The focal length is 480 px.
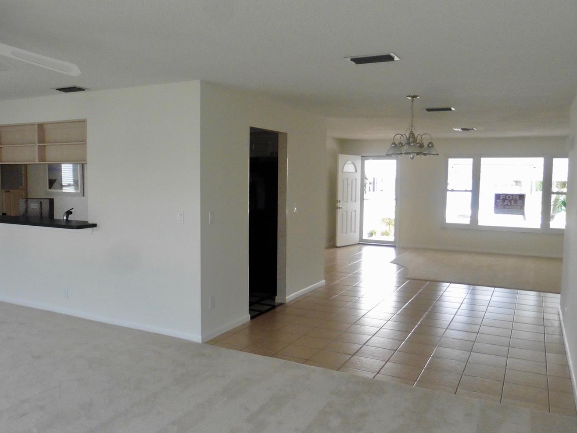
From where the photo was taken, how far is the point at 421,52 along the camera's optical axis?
316 cm

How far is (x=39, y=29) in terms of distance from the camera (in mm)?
2636

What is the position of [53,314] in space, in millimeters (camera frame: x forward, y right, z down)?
(5005, -2490, 1036)

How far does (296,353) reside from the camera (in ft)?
13.4

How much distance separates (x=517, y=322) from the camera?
5191 millimetres

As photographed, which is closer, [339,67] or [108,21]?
[108,21]

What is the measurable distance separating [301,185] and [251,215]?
737 millimetres

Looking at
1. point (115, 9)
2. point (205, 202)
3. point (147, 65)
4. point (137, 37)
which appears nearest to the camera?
point (115, 9)

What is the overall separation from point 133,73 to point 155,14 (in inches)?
59.3

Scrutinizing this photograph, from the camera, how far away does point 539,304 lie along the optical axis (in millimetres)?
6005

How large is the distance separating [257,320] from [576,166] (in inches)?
128

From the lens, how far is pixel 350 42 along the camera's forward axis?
2.90 metres

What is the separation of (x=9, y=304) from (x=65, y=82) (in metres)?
2.79

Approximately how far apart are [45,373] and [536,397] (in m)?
3.50

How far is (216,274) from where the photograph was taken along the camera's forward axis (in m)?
4.45

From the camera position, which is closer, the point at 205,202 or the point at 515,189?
the point at 205,202

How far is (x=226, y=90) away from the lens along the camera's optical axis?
4435 mm

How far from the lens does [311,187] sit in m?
6.22

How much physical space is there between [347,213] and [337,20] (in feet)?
27.4

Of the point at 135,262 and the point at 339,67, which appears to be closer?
the point at 339,67

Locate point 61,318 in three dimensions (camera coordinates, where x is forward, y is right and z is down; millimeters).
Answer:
(4845, -2328, 1047)

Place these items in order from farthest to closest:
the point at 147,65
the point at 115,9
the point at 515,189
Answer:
1. the point at 515,189
2. the point at 147,65
3. the point at 115,9

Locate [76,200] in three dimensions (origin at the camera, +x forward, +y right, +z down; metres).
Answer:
(5.34, -2.40, -0.19)
